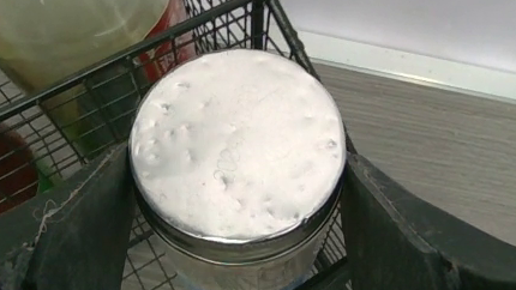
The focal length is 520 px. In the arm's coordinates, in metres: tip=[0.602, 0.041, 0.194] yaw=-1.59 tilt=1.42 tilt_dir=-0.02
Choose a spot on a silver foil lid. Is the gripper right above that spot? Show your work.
Silver foil lid: at (237, 138)
Spot straight below the gripper: (238, 162)
Offset right in the picture ≈ 0.000 m
Offset up in the picture ≈ -0.008 m, after correcting for the viewing angle (in raw pixels, the point is above the landing spot)
Picture right, in the arm's axes = (cos(yaw), sin(yaw)) = (cos(-1.59), sin(-1.59)) = (-0.019, -1.000)
Picture up, in the arm's axes = (-sin(yaw), cos(yaw)) = (1.000, -0.019)
Move = offset right × picture right + offset up × picture up = 0.000 × (-0.019, -1.000) + (-0.008) × (1.000, -0.019) = (-0.008, 0.000) m
Goal = tip + move = (0.602, 0.041) + (-0.008, 0.000) = (0.594, 0.041) m
Distance to move = √((-0.008)² + 0.000²) = 0.008 m
Lined up (within 0.02 m)? 0.008 < 0.02, so yes
